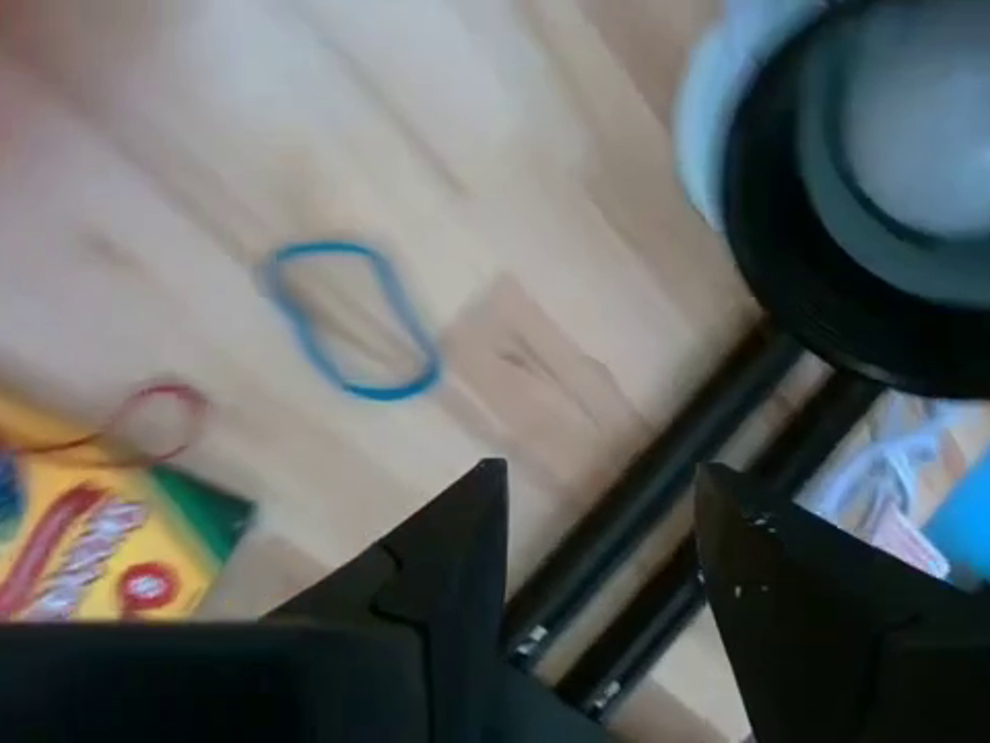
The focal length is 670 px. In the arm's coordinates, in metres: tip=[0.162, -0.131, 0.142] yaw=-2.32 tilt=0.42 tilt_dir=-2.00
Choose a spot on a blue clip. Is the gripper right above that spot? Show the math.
Blue clip: at (351, 318)
Where the gripper would land: (404, 334)
Offset right in the picture ≈ -0.018 m
Offset up in the picture ≈ 0.006 m
Picture right, in the arm's axes = (cos(yaw), sin(yaw)) = (cos(-2.32), sin(-2.32)) = (-0.681, -0.732)
Picture up, in the arm's axes = (-sin(yaw), cos(yaw)) = (0.732, -0.681)
Move = offset right * picture right + offset up * picture up = -0.018 * (-0.681, -0.732) + 0.006 * (0.732, -0.681) = (0.017, 0.009) m
Goal = tip + move = (0.162, -0.131) + (0.017, 0.009) = (0.179, -0.122) m
Length of the move = sqrt(0.017^2 + 0.009^2) = 0.019 m
Lined up (within 0.02 m)? 0.019 < 0.02, so yes
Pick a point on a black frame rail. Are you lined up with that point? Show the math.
Black frame rail: at (652, 483)
Where the gripper would land: (404, 334)
Offset right in the picture ≈ 0.104 m
Offset up in the picture ≈ -0.072 m
Picture right, in the arm's axes = (cos(yaw), sin(yaw)) = (cos(-2.32), sin(-2.32)) = (-0.681, -0.732)
Picture up, in the arm's axes = (-sin(yaw), cos(yaw)) = (0.732, -0.681)
Move = offset right * picture right + offset up * picture up = 0.104 * (-0.681, -0.732) + (-0.072) * (0.732, -0.681) = (-0.124, -0.027) m
Goal = tip + move = (0.162, -0.131) + (-0.124, -0.027) = (0.038, -0.158) m
Length of the move = sqrt((-0.124)^2 + (-0.027)^2) = 0.127 m
Lined up (within 0.02 m)? 0.127 >= 0.02, so no
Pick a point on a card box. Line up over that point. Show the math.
Card box: at (25, 519)
Where the gripper would land: (404, 334)
Offset right in the picture ≈ -0.123 m
Offset up in the picture ≈ -0.049 m
Picture right, in the arm's axes = (cos(yaw), sin(yaw)) = (cos(-2.32), sin(-2.32)) = (-0.681, -0.732)
Picture up, in the arm's axes = (-sin(yaw), cos(yaw)) = (0.732, -0.681)
Move = offset right * picture right + offset up * picture up = -0.123 * (-0.681, -0.732) + (-0.049) * (0.732, -0.681) = (0.048, 0.123) m
Goal = tip + move = (0.162, -0.131) + (0.048, 0.123) = (0.210, -0.008) m
Length of the move = sqrt(0.048^2 + 0.123^2) = 0.132 m
Already lined up (within 0.02 m)? 0.132 >= 0.02, so no
